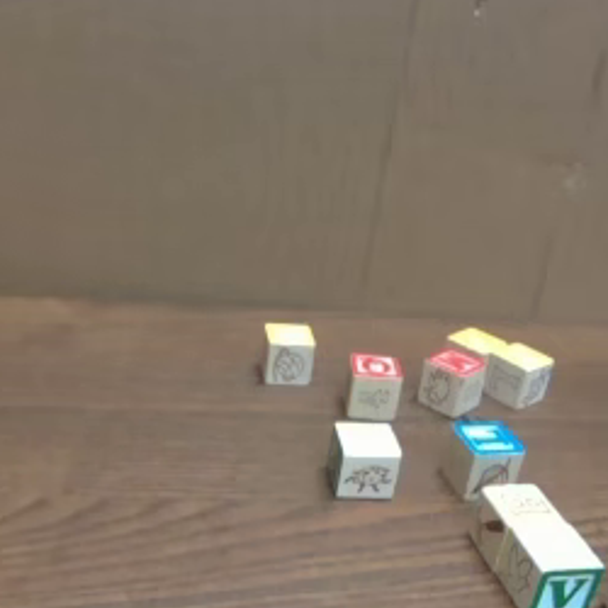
Operator: Do you know how wide the blue-faced cube seen at [482, 458] is, in cm? Tell me briefly.
Robot: The blue-faced cube seen at [482, 458]: about 4.0cm.
Operator: Find the distance between the blue-faced cube seen at [482, 458] and the camera. (in cm) Tell me briefly.
Robot: Roughly 40.7cm.
